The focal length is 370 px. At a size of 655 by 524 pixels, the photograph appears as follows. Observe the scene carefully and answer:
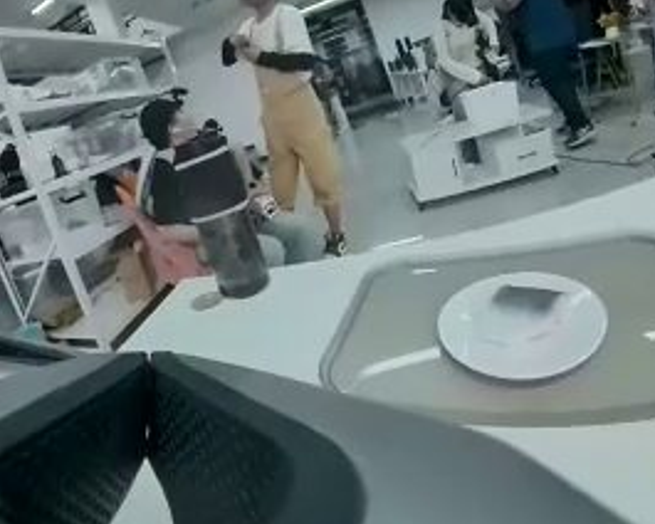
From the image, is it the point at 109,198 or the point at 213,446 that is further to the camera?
the point at 109,198

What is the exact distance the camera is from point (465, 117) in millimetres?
2687

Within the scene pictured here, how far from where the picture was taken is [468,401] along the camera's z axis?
333 mm

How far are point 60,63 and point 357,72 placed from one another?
4448mm

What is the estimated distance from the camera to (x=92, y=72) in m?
2.017

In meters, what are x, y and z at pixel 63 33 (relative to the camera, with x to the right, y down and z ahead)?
(-1.469, -1.348, 1.534)

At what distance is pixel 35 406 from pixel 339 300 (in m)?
0.464

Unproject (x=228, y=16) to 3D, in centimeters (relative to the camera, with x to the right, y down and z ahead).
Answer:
(-110.5, -332.7, 431.6)

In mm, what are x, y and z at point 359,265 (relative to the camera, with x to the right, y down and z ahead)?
(47, 6, 597)

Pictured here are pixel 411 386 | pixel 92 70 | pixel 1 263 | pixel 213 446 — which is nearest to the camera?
pixel 213 446

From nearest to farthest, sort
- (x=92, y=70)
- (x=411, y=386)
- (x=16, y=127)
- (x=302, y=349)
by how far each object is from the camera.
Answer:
(x=411, y=386) < (x=302, y=349) < (x=16, y=127) < (x=92, y=70)

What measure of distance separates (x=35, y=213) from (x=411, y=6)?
5909 millimetres

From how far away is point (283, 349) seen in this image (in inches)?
17.76

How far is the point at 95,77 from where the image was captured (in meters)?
2.027

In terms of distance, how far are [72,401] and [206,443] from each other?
0.115 feet

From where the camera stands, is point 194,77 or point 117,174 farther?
point 194,77

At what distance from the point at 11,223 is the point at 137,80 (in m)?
1.631

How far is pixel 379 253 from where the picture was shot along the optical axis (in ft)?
2.026

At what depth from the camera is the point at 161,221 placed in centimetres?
152.4

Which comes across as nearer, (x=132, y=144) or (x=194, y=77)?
(x=132, y=144)

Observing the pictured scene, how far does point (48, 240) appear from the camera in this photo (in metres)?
1.586

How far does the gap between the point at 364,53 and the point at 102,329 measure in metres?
5.283

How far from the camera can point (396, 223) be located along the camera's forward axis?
265.2 centimetres
